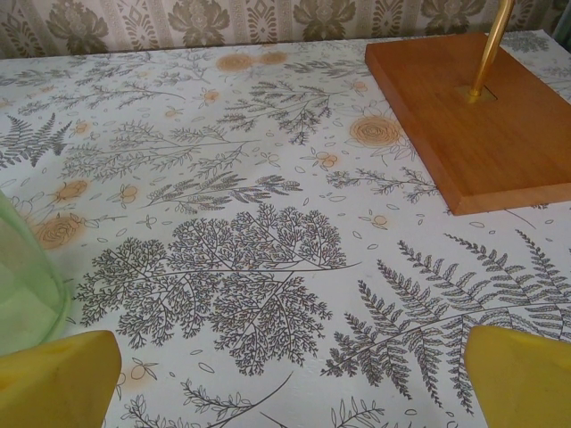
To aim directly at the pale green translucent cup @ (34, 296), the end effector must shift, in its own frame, down.
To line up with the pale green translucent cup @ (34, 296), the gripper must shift left.
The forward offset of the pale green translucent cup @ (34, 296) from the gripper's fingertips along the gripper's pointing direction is 65 millimeters.
